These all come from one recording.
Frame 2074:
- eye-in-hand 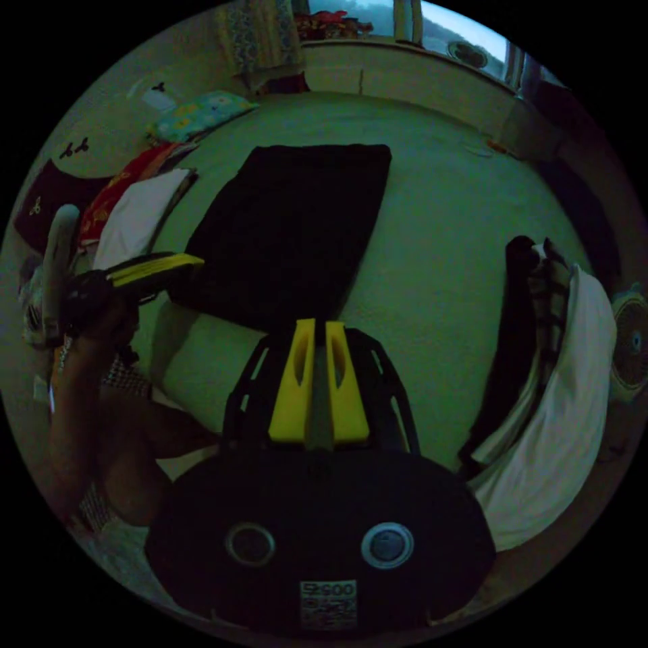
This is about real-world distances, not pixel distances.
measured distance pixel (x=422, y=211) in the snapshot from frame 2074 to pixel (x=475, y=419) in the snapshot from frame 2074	385 mm
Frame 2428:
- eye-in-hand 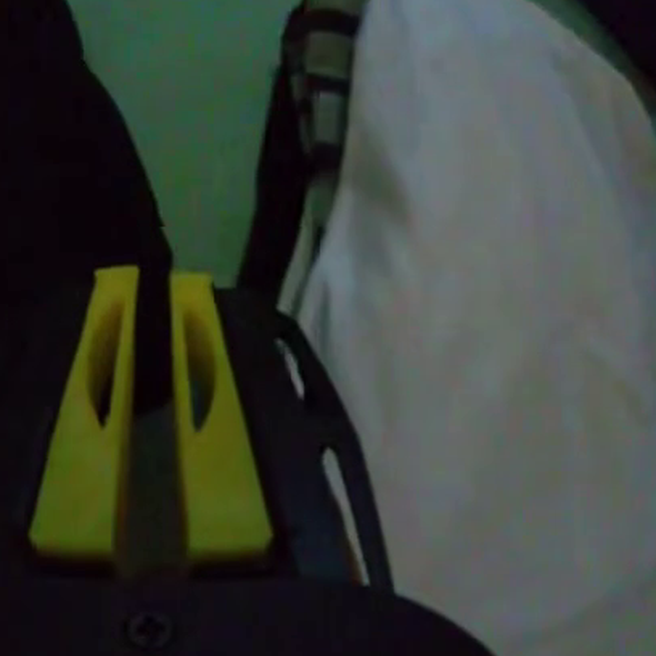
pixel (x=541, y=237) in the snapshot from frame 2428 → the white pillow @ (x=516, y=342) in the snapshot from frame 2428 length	57 mm
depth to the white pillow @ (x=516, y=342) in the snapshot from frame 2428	223 mm
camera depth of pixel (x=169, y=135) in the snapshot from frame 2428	325 mm
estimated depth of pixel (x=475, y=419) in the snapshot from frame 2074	217 mm
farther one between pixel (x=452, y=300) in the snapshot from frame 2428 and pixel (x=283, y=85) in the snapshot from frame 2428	pixel (x=283, y=85) in the snapshot from frame 2428
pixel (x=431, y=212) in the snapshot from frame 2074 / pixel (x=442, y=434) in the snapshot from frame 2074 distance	399 mm
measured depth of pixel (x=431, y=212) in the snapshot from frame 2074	305 mm
